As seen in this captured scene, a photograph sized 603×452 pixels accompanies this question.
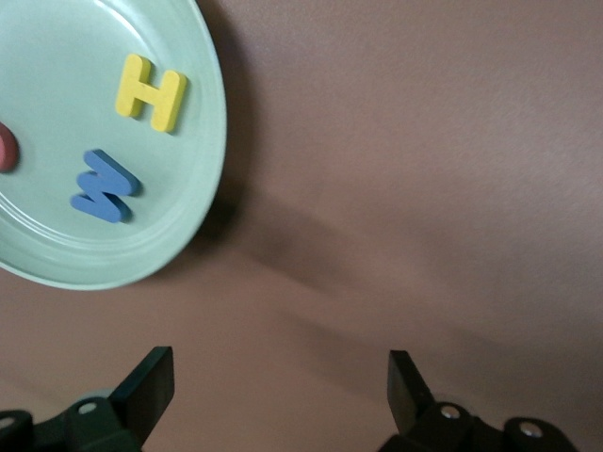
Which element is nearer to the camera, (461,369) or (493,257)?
(493,257)

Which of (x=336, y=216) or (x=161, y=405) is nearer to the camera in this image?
(x=161, y=405)

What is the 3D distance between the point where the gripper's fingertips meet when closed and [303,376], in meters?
0.084

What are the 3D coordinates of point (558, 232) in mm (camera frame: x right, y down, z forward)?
(133, 1, 190)

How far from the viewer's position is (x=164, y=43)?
0.602 feet

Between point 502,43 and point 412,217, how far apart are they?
0.091 meters

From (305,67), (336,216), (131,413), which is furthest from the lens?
(336,216)

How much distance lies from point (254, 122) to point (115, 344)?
18.5 cm

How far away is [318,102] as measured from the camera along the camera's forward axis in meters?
0.186

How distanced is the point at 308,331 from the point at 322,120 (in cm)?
12.8

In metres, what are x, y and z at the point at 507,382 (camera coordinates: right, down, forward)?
(0.124, 0.094, 0.221)

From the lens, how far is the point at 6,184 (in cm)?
22.2

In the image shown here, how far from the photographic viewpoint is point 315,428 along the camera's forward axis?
253 millimetres

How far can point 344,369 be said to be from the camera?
235 mm

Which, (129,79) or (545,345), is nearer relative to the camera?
(129,79)

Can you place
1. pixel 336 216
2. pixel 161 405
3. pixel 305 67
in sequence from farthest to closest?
pixel 336 216 > pixel 305 67 > pixel 161 405

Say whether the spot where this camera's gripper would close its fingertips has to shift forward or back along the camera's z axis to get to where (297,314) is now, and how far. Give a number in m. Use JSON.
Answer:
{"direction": "forward", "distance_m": 0.062}

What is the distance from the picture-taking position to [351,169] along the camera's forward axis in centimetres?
19.5

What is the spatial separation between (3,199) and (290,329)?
0.195 metres

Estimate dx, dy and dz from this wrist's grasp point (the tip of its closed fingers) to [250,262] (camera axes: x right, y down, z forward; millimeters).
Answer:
(-22, -43, 56)

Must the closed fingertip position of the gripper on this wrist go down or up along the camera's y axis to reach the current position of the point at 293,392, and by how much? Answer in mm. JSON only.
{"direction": "down", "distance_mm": 48}

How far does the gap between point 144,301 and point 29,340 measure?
0.105 m

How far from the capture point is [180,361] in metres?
0.251

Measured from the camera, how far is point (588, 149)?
176mm

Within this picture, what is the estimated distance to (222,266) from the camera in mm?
223

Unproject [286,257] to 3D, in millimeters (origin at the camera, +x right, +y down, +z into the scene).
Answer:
(-10, 16, 216)

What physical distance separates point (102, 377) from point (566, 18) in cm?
35.0
